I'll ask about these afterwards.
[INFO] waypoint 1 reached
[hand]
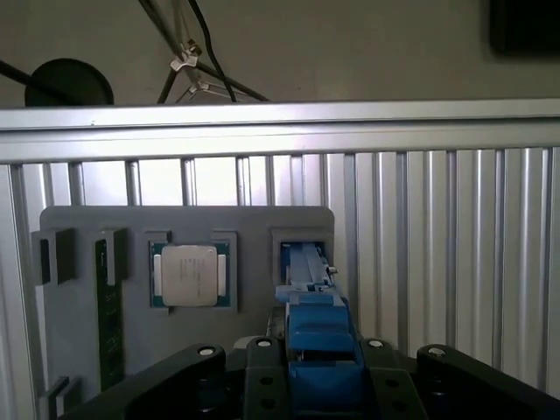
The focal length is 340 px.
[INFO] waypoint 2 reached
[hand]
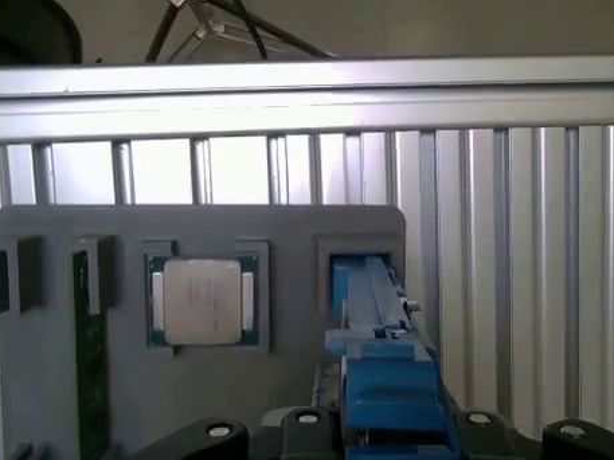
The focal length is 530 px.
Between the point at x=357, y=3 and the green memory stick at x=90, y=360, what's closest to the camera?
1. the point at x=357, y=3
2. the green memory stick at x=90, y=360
2
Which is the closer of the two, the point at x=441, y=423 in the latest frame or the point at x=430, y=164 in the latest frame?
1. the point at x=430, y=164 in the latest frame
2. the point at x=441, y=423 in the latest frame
2
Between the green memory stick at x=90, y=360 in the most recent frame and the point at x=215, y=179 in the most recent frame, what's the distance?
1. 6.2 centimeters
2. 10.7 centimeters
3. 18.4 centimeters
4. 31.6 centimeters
2
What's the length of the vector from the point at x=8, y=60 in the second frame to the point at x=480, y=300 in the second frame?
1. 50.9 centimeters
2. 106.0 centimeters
2
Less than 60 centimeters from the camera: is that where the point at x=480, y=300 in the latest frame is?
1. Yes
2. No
1
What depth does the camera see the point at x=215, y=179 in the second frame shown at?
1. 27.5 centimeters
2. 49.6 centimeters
1
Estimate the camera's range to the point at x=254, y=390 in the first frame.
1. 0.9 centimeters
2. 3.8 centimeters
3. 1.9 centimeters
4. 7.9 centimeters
4
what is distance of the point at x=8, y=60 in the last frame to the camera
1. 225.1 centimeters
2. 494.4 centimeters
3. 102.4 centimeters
3
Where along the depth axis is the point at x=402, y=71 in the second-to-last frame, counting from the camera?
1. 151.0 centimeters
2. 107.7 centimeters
2
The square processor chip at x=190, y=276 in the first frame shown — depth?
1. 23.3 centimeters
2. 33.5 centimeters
1
